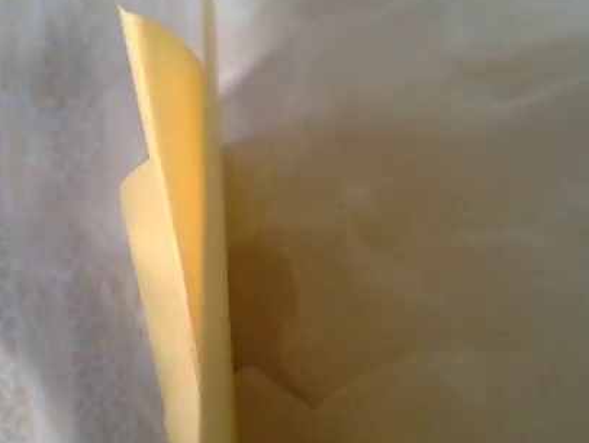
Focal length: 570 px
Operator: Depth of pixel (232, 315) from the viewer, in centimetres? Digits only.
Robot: 10.6
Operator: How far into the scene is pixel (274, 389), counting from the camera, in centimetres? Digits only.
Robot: 9.9
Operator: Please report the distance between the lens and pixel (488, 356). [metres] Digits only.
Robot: 0.068
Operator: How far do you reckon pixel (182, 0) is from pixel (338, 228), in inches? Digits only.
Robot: 2.3
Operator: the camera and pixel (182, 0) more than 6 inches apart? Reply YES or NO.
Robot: NO.
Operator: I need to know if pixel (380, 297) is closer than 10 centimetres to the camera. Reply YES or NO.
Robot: YES.
